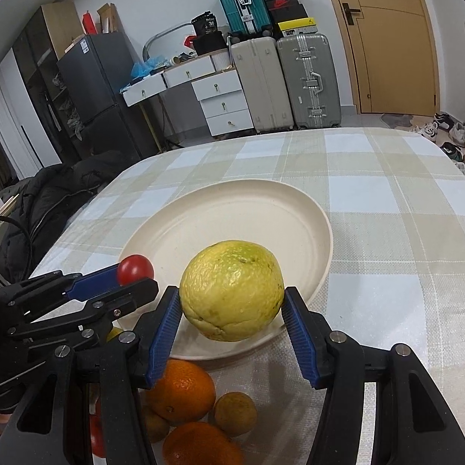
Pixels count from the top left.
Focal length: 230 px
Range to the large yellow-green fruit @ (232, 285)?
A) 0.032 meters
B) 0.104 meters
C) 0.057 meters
B) 0.104 meters
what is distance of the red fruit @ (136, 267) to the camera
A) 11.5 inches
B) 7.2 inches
B) 7.2 inches
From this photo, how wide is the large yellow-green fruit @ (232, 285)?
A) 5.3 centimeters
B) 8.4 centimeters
A) 5.3 centimeters
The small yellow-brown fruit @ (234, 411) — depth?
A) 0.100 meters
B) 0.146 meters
A) 0.100 meters
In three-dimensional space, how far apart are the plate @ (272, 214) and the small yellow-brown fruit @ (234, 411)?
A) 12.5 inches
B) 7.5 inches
B) 7.5 inches
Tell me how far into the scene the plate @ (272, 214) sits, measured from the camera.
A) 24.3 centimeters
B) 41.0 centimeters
A) 24.3 centimeters
